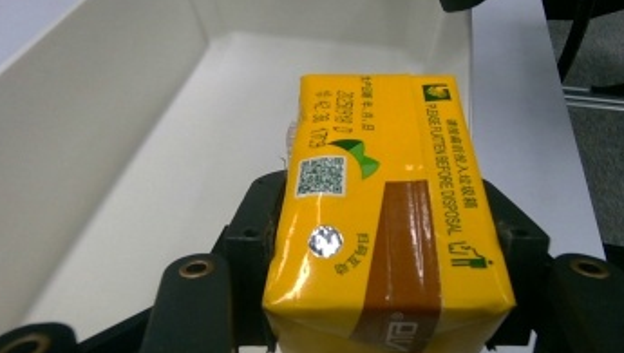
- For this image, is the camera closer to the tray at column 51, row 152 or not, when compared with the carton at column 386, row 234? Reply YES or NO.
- NO
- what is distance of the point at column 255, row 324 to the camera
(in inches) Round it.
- Close to 3 in.
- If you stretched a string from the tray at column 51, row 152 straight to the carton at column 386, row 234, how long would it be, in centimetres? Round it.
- 19 cm
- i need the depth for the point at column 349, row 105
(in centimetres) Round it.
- Approximately 9 cm.
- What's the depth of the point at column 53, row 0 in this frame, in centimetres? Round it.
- Roughly 36 cm.
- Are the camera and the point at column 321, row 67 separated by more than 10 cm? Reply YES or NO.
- YES
